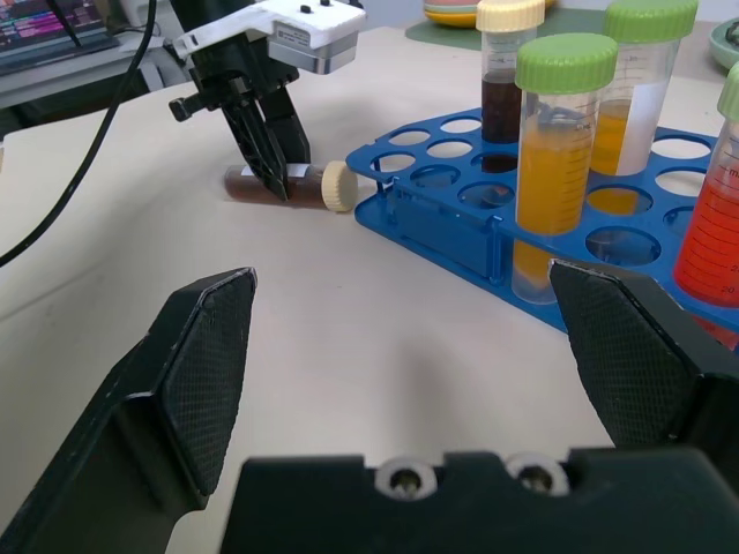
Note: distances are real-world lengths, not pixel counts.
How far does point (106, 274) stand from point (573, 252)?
278 mm

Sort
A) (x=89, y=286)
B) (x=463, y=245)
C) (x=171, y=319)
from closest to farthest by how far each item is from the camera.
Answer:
(x=171, y=319), (x=463, y=245), (x=89, y=286)

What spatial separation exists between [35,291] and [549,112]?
31.7cm

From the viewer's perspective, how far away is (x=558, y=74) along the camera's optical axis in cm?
15.4

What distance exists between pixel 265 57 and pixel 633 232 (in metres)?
0.220

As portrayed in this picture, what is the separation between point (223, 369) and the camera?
0.080 meters

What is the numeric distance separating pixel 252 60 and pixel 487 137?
5.73 inches

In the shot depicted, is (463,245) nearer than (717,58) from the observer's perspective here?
Yes

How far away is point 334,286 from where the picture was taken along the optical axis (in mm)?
256

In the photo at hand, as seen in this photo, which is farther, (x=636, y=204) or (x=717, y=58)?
(x=717, y=58)

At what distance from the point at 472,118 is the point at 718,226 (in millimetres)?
190

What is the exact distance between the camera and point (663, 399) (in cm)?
6.5

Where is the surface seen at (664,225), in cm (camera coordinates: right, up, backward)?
(12.5, 2.1, -19.0)

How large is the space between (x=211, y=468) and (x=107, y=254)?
0.958ft

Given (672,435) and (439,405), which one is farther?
(439,405)

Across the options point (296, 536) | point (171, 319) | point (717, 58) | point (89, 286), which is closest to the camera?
point (296, 536)

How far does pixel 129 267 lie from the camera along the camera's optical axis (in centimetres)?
29.9

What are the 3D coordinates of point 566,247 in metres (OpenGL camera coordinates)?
(0.083, 0.011, -0.187)

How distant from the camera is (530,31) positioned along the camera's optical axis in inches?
9.03

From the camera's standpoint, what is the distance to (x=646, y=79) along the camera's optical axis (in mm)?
196

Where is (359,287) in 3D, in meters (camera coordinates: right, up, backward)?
(-0.003, -0.007, -0.252)

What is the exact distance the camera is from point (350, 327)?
229 mm

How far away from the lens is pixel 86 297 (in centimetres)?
28.1
